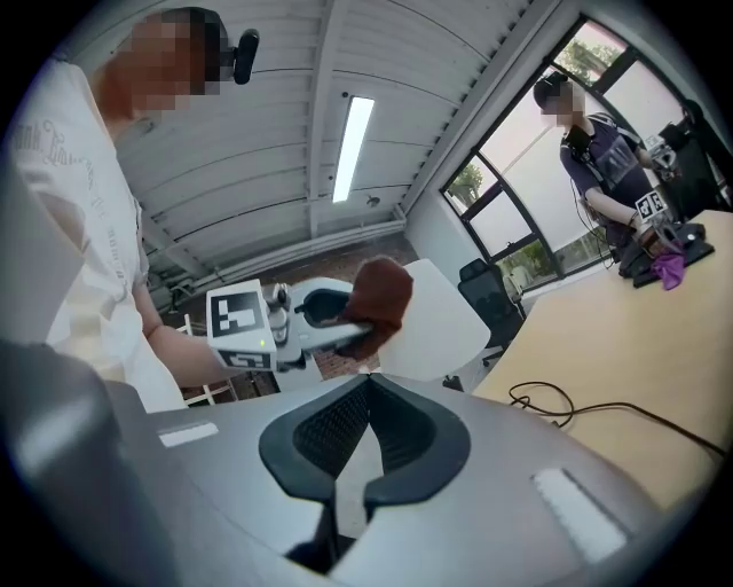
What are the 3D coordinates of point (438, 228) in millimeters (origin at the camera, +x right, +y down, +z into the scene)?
(1230, -1046, 2875)

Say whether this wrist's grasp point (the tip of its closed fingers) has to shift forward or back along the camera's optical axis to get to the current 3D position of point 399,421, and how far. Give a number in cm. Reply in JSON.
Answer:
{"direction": "back", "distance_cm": 2.9}

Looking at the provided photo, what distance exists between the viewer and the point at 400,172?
8.034 ft

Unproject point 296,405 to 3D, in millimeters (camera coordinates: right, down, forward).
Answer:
(-35, 56, 70)

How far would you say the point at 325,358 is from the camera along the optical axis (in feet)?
8.143

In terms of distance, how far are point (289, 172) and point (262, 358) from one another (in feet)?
7.231

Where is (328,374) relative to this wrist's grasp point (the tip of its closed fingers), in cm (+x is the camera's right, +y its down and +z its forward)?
(-60.4, 125.2, 231.5)

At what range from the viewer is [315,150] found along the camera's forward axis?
1376 mm

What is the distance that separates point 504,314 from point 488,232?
1425 mm

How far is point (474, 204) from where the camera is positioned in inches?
91.15

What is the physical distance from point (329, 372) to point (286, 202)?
2.485m

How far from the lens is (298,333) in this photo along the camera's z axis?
19.1 centimetres

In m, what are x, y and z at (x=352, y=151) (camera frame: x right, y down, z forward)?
(-0.158, -1.294, 1.406)

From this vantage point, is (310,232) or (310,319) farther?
(310,232)

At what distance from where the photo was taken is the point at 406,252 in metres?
3.498

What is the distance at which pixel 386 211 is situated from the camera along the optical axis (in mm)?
3384

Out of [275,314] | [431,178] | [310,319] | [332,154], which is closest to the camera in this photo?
[275,314]

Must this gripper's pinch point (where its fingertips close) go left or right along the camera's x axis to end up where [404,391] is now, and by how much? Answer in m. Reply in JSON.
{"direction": "right", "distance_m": 0.026}

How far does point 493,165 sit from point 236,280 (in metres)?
4.179

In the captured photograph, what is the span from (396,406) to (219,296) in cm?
19.5

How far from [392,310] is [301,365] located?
0.128m

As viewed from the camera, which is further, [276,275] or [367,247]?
[367,247]

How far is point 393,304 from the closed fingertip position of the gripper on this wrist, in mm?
97

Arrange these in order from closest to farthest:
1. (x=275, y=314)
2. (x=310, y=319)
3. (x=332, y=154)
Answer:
(x=275, y=314) < (x=310, y=319) < (x=332, y=154)

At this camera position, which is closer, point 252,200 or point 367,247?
point 252,200

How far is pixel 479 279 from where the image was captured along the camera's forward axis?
173.1 cm

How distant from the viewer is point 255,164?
136.2 centimetres
